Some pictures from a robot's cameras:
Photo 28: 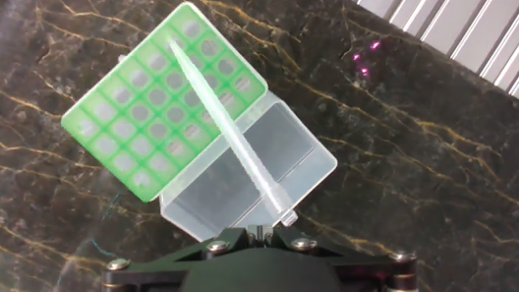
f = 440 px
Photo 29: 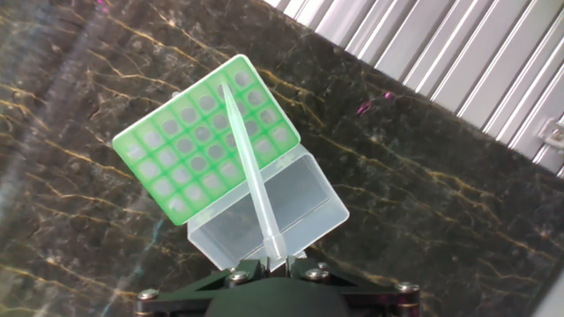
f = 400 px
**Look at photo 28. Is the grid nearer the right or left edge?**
left

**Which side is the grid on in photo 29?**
left

